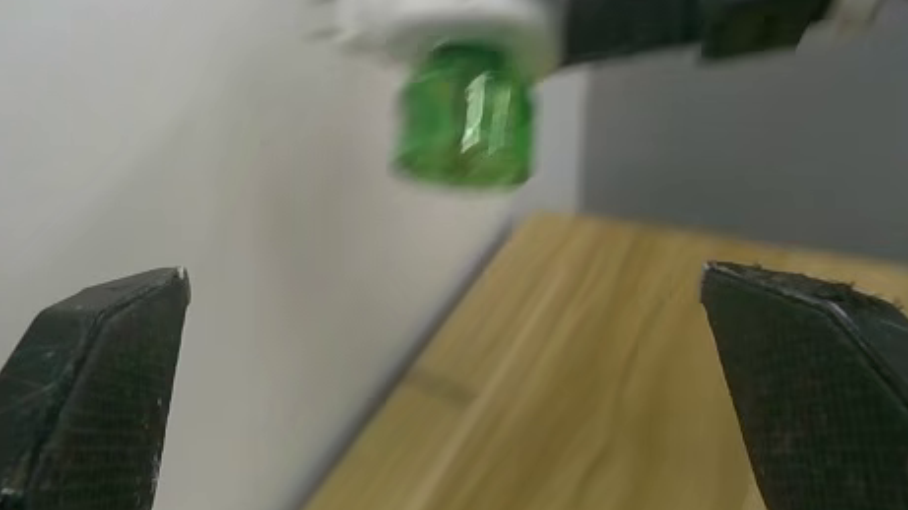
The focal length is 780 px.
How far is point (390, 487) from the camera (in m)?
0.377
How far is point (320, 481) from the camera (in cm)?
38.8
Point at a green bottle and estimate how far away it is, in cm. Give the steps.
Position in the image: (467, 132)
Opposite edges: (464, 42), (464, 186)
Apparent size = 186 − 42 = 144 px
Actual size ≈ 4.1 cm
Distance = focal length × actual size / apparent size = 780 × 4.1 / 144 = 22.2 cm
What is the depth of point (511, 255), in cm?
55.1
